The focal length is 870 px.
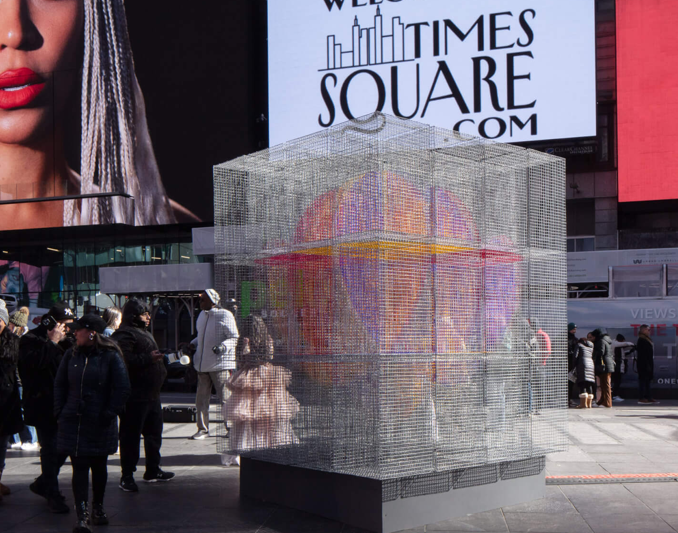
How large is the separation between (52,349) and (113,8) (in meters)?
34.7

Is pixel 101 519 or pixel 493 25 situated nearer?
pixel 101 519

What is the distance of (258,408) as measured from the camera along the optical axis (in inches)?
316

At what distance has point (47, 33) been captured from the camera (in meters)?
40.6

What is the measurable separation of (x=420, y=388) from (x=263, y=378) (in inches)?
66.3

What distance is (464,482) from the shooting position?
734cm

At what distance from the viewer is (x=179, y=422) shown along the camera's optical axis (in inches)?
572

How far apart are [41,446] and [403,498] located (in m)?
3.60

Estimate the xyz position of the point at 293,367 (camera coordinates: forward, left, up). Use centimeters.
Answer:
(767, 39, -88)

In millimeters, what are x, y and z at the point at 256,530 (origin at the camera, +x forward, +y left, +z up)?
(7023, 654, -2109)

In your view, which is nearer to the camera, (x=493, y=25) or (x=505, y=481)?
(x=505, y=481)

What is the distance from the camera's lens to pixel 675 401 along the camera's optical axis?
1938 centimetres

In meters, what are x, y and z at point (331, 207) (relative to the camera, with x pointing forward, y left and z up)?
(7.27, 0.06, 0.49)

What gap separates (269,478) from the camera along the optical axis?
7.99m

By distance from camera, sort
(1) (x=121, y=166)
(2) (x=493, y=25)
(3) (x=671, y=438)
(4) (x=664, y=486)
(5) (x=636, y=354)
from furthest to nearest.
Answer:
(1) (x=121, y=166) → (2) (x=493, y=25) → (5) (x=636, y=354) → (3) (x=671, y=438) → (4) (x=664, y=486)

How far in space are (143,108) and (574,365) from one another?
2641 centimetres

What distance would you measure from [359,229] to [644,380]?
46.2 ft

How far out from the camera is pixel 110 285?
2939cm

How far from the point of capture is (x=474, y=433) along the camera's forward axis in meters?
7.43

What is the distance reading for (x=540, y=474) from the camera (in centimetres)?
807

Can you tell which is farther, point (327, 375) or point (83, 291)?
point (83, 291)

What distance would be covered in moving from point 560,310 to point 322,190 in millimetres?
2487

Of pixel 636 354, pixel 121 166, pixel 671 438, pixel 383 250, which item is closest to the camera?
pixel 383 250
